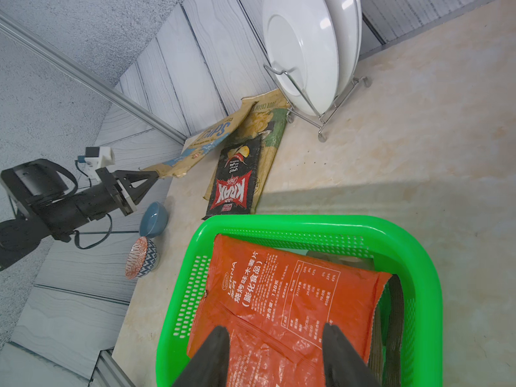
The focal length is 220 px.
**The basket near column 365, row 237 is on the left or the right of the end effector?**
Right.

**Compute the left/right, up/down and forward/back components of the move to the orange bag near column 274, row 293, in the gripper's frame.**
Left: 0.1 in, down: 4.6 in and forward: 5.0 in.

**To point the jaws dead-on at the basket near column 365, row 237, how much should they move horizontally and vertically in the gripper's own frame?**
Right: 3.5 in and down: 1.5 in.

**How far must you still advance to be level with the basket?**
4.9 in.

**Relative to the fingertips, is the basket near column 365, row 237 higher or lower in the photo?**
Higher.

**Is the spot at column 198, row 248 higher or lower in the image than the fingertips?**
Higher.

